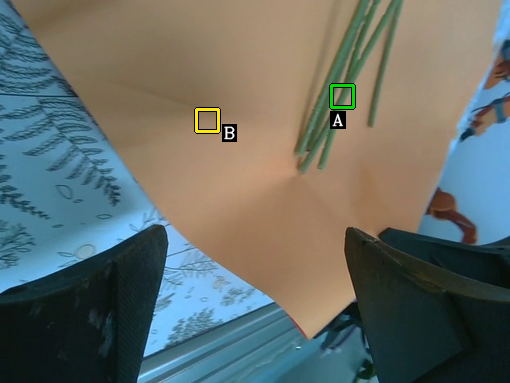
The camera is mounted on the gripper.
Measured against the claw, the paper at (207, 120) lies left.
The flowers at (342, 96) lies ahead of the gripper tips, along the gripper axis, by 13.1cm.
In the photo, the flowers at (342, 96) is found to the right of the gripper.
